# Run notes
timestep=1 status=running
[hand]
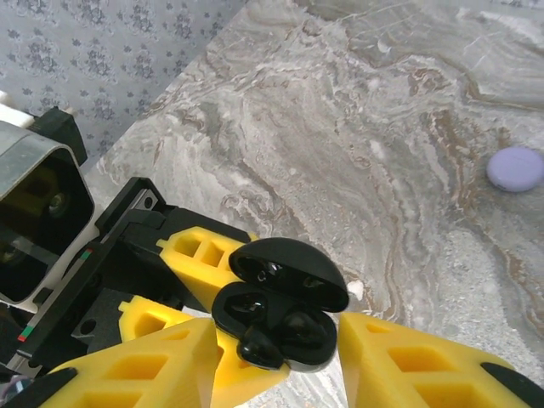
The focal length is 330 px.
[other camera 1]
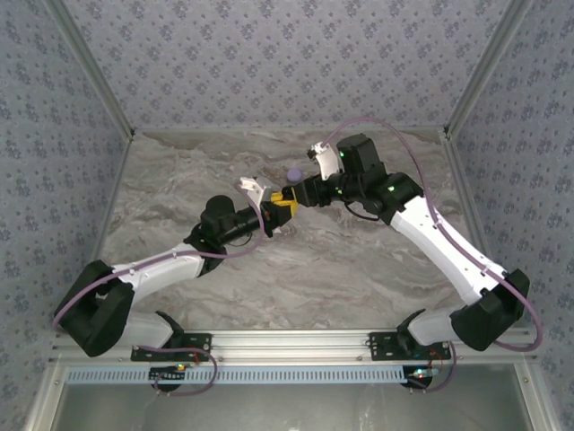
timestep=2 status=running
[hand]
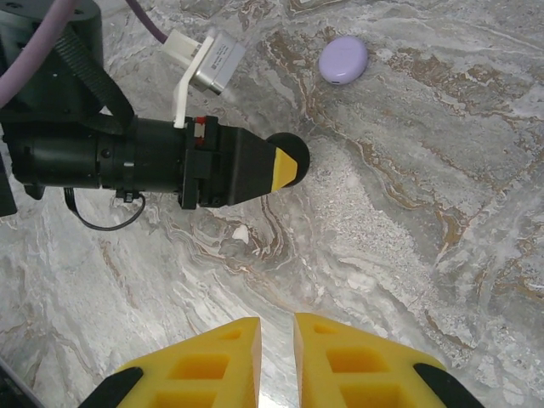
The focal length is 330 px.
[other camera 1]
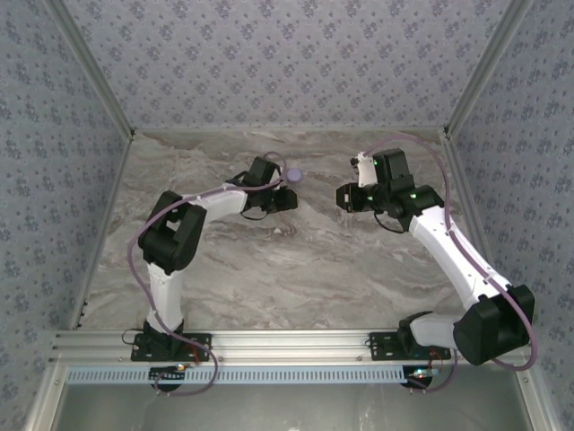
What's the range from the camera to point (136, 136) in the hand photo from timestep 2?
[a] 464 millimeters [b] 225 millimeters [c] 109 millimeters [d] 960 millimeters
b

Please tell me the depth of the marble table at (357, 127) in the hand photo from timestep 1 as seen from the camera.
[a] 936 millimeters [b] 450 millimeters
b

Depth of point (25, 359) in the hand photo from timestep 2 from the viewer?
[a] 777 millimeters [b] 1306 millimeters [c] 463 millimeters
c

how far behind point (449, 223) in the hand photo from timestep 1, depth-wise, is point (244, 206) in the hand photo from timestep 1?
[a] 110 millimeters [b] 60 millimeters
a

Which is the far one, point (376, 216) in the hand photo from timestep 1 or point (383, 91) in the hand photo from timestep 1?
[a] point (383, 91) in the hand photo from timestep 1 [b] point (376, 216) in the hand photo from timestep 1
a

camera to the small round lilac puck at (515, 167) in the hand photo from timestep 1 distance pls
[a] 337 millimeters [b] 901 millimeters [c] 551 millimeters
a

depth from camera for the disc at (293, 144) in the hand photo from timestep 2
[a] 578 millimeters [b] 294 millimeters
b

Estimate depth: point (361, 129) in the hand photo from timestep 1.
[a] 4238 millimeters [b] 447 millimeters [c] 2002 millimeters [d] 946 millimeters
b

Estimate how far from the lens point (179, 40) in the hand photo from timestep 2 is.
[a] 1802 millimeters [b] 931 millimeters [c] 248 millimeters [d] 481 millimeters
c

